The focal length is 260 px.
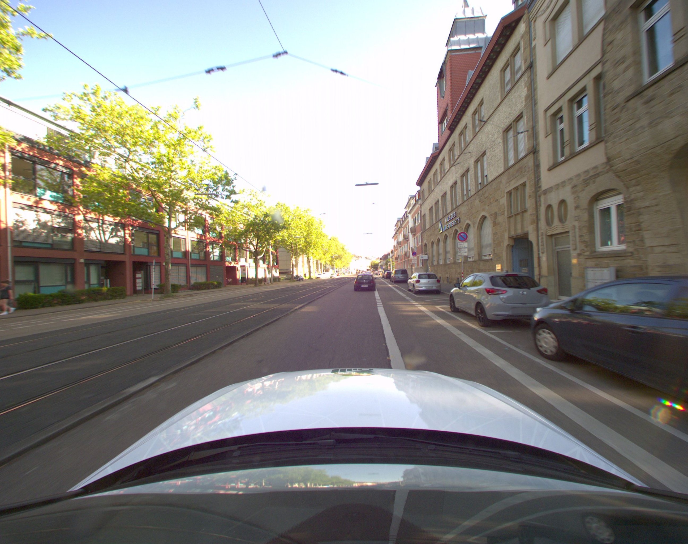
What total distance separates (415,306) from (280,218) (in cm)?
2574

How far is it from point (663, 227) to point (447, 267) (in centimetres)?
1884

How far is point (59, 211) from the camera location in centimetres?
1778

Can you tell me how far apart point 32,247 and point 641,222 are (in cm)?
2946

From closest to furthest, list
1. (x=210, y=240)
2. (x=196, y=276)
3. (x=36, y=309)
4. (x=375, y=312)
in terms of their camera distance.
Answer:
(x=375, y=312) < (x=36, y=309) < (x=196, y=276) < (x=210, y=240)

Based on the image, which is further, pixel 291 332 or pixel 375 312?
pixel 375 312

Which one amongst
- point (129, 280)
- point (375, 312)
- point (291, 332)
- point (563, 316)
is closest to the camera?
point (563, 316)

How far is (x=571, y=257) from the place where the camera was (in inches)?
374

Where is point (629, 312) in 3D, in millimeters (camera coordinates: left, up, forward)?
(-3321, -491, 3049)

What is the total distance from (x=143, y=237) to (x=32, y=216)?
13621 mm

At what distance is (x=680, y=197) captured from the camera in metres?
5.96

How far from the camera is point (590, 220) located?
8.76 metres

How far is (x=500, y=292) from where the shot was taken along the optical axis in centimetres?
657

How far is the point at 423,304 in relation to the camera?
11597mm

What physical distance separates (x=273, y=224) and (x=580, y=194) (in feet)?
98.0

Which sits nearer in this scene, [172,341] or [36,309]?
[172,341]

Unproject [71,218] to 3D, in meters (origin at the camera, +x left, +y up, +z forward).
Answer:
(19.95, 3.71, 18.50)

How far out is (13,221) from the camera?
15482 millimetres

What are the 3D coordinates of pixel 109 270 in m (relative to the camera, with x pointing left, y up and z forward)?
(20.96, 0.03, 22.54)

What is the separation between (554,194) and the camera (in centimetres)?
1029

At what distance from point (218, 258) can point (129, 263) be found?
549 inches

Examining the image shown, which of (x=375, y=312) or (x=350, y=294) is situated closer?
(x=375, y=312)

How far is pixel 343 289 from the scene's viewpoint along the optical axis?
2239 cm
